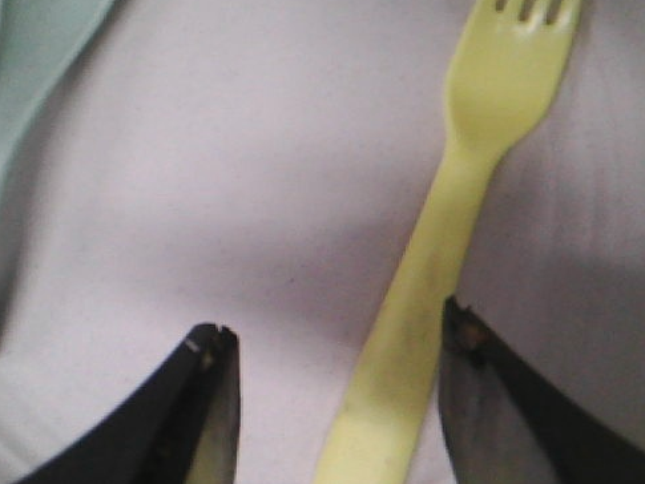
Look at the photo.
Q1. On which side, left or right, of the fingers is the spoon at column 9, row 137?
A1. Left

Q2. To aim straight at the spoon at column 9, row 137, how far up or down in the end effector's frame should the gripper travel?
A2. 0.024 meters up

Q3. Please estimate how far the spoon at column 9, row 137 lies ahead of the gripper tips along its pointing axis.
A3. Approx. 0.063 meters

